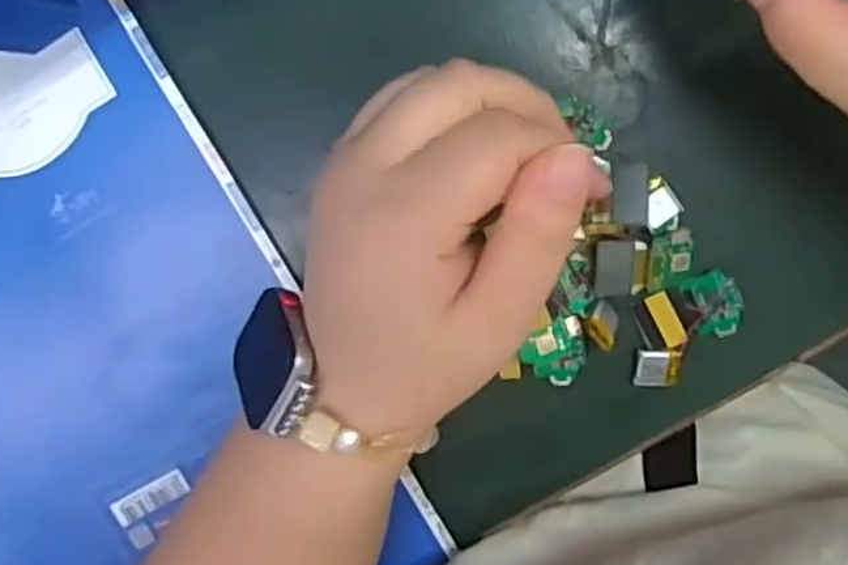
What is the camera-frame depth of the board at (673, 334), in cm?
31.1
